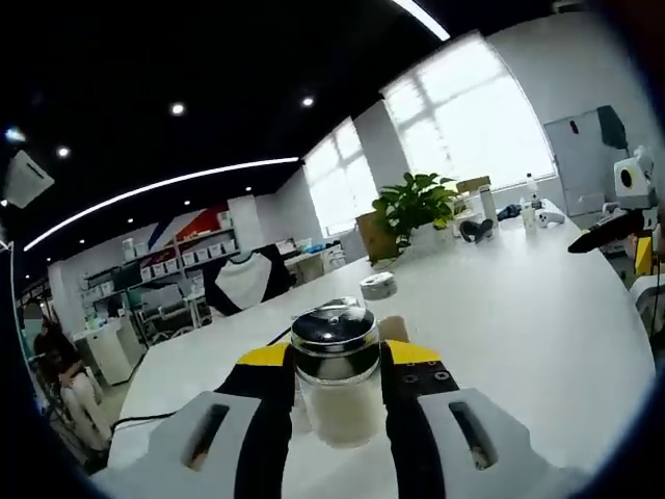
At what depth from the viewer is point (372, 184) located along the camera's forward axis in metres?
3.513

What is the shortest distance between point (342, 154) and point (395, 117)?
1.441 m

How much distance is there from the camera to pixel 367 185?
3.626 meters

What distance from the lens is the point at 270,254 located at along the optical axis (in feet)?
3.715

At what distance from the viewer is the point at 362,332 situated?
3.93 inches

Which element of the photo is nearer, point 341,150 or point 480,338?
point 480,338

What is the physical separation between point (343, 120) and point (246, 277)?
11.136ft

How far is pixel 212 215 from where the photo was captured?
14.908 ft

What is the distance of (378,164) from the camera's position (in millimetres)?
3228

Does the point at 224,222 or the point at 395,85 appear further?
the point at 224,222

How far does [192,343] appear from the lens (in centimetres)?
53.4

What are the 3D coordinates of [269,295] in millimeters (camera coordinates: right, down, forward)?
(-353, 247, 1050)

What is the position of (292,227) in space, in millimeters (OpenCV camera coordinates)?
(-1203, -509, 5509)

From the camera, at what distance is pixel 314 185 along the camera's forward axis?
198.11 inches

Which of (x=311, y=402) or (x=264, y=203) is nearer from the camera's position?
(x=311, y=402)

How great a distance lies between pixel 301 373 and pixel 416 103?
124.80 inches

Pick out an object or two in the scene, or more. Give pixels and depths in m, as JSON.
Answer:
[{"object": "white desk", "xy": [520, 312], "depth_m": 0.275}]

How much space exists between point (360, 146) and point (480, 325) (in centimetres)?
370.4
